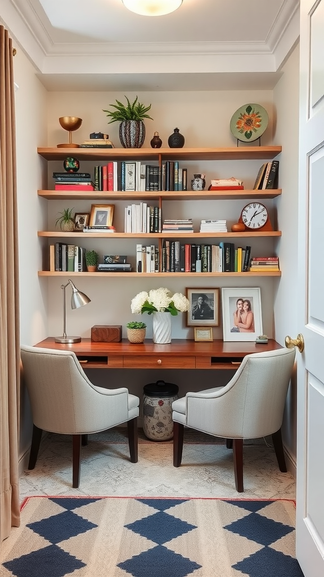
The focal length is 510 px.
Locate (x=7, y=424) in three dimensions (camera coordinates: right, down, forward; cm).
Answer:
(-74, 65, 242)

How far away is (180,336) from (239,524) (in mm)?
1666

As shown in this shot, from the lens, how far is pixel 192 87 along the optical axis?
149 inches

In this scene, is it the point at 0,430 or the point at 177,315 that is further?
the point at 177,315

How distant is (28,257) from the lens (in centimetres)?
340

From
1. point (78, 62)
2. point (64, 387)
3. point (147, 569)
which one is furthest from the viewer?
point (78, 62)

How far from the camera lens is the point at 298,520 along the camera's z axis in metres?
2.08

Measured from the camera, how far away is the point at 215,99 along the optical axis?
3.88m

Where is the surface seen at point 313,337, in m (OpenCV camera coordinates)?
(0.56, 0.18, 1.87)

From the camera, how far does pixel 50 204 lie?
3943 millimetres

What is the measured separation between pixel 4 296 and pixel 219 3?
2.01 metres

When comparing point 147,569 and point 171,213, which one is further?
point 171,213

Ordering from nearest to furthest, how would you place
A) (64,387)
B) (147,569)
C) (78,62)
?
(147,569)
(64,387)
(78,62)

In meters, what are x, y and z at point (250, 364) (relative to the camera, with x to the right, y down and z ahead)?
(0.49, 0.42, 2.82)

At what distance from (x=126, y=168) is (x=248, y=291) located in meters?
1.30

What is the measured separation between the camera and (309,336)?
6.30ft

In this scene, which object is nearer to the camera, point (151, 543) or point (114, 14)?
point (151, 543)

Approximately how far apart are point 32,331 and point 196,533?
177 centimetres

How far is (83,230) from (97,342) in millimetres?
831

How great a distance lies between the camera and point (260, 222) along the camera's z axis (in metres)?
3.70

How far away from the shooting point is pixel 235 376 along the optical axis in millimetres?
2867

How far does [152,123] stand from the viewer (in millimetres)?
3912

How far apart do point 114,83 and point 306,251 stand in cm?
237
